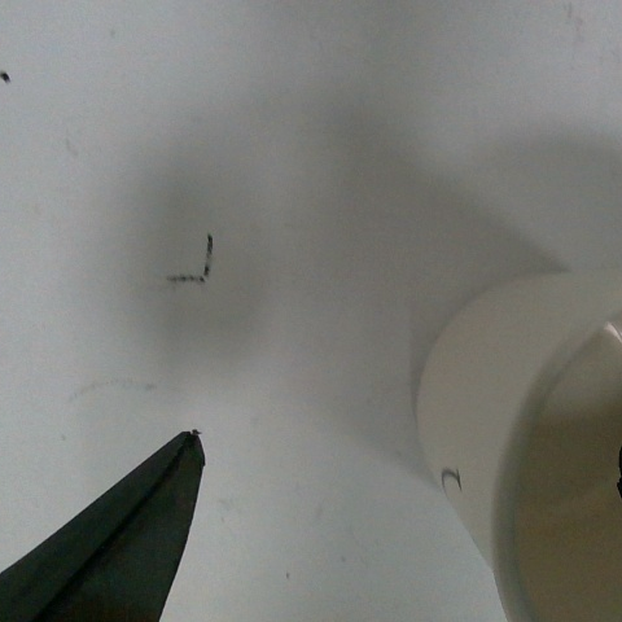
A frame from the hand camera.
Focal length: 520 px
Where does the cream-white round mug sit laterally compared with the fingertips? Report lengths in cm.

right 2.9 cm

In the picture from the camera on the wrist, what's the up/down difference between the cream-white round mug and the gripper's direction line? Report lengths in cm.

up 1.5 cm

